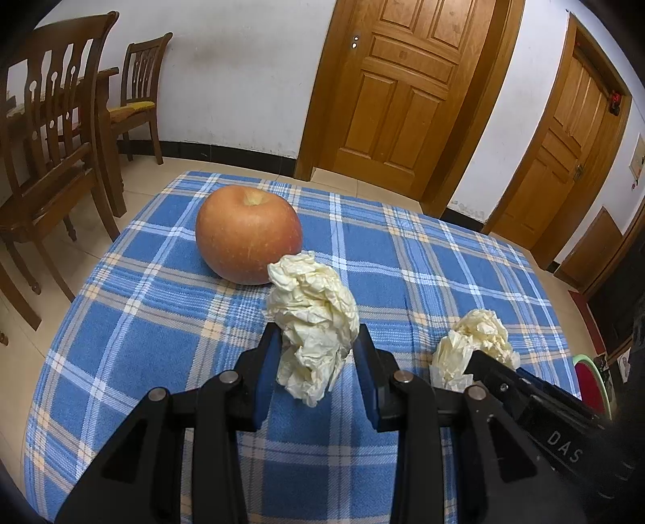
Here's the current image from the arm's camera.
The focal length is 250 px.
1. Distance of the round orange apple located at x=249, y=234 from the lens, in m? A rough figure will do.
About 0.14 metres.
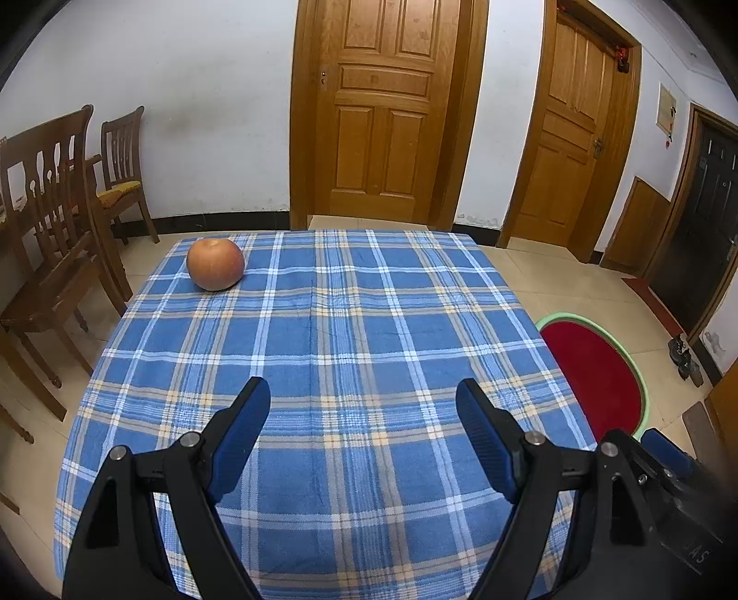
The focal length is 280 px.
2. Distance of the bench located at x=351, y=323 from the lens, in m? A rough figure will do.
About 0.31 metres.
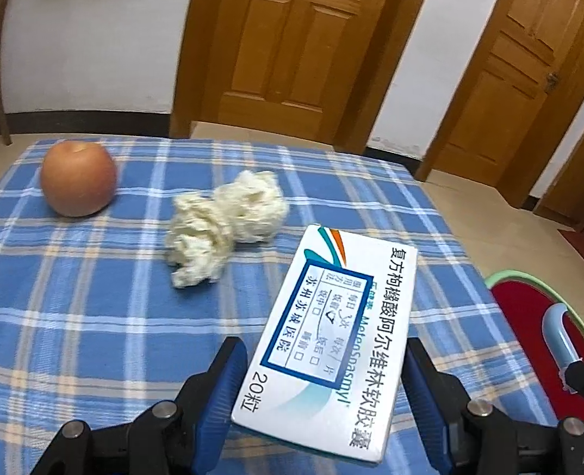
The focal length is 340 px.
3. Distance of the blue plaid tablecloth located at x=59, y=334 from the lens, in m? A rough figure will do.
About 0.18 metres.
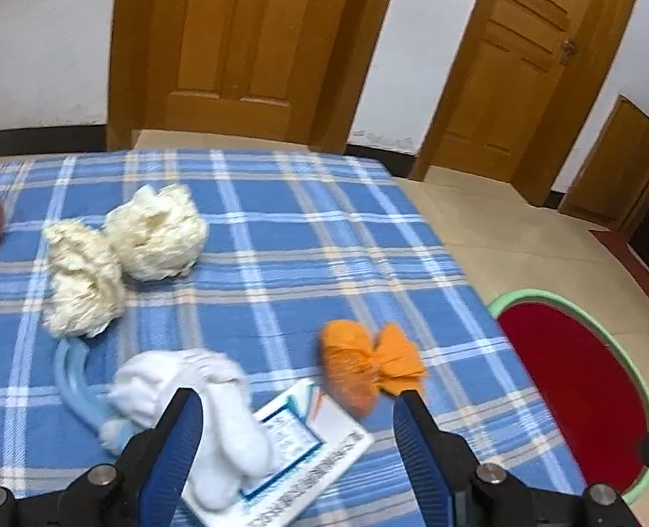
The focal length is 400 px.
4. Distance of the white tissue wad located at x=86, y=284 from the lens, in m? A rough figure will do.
About 0.18 metres.
